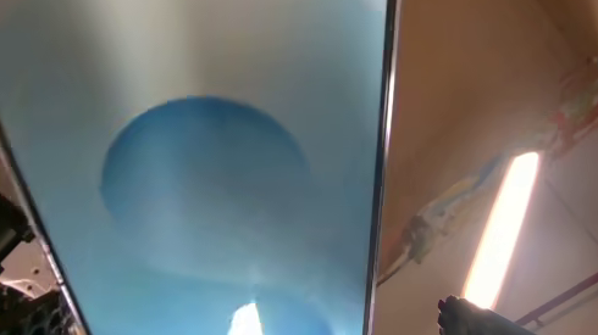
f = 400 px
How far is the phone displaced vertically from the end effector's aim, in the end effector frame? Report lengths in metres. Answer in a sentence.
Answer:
In the wrist camera image, the vertical offset of the phone from the gripper's pointing line is 0.06 m up.
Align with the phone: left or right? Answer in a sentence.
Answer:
In this image, the phone sits on the gripper's left.
